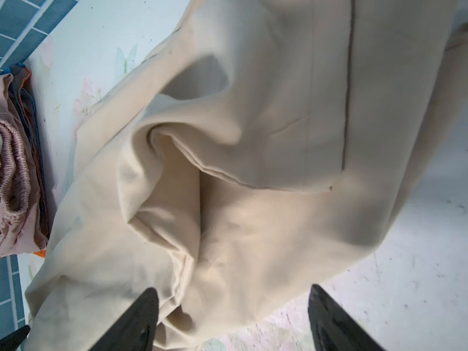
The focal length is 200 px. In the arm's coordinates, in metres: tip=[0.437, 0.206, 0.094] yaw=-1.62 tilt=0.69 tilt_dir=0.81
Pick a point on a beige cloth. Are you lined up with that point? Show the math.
Beige cloth: at (294, 223)
Going straight down, the gripper lands at: (273, 249)
Offset right in the picture ≈ 0.015 m
Offset up in the picture ≈ 0.020 m
Picture right, in the arm's axes = (cos(yaw), sin(yaw)) = (cos(-1.62), sin(-1.62)) = (-0.049, -0.999)
Picture up, in the arm's axes = (-sin(yaw), cos(yaw)) = (0.999, -0.049)
Move = offset right × picture right + offset up × picture up = 0.015 × (-0.049, -0.999) + 0.020 × (0.999, -0.049) = (0.019, -0.016) m
New position = tip + move = (0.437, 0.206) + (0.019, -0.016) = (0.456, 0.190) m
Distance to move = √(0.019² + (-0.016)²) = 0.025 m
Lined up (within 0.02 m)? 0.025 ≥ 0.02, so no
